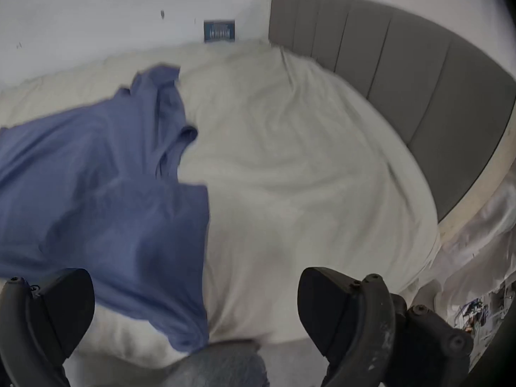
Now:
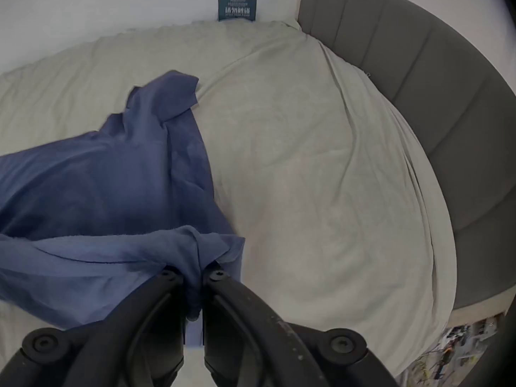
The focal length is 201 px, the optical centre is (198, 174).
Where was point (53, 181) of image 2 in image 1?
[77, 121]
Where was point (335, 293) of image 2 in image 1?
[280, 171]
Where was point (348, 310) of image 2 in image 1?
[297, 185]
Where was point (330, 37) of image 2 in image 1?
[290, 42]
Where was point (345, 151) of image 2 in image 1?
[284, 100]
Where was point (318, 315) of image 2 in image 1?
[266, 183]
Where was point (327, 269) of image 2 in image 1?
[269, 156]
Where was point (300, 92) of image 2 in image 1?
[255, 73]
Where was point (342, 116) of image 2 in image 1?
[286, 84]
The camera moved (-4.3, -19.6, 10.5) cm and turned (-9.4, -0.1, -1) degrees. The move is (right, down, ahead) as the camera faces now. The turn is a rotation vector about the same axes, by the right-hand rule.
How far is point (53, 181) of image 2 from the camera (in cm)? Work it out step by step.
Match in image 1: (77, 121)
Lens distortion: too large to triangulate
Depth ≈ 26.1 cm
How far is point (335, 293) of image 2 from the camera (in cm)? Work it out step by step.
Match in image 1: (280, 171)
Lens distortion: too large to triangulate
Depth ≈ 18.1 cm
